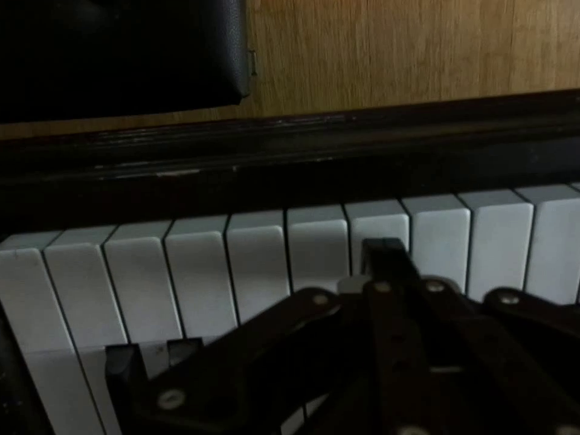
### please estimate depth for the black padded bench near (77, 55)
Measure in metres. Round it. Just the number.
0.41

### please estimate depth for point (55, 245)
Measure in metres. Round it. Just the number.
0.17

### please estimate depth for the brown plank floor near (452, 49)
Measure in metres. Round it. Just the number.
0.85

